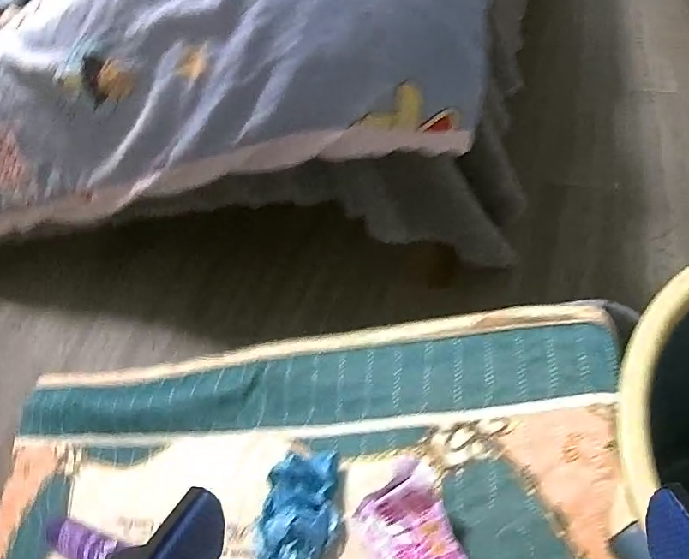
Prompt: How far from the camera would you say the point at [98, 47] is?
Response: 549mm.

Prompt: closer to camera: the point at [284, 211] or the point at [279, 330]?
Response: The point at [279, 330].

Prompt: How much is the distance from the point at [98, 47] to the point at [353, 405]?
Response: 531mm.

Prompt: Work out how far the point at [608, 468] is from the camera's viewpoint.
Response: 236mm.

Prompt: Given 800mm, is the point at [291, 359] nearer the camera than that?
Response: Yes.

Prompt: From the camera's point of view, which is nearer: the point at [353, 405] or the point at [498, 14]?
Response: The point at [353, 405].

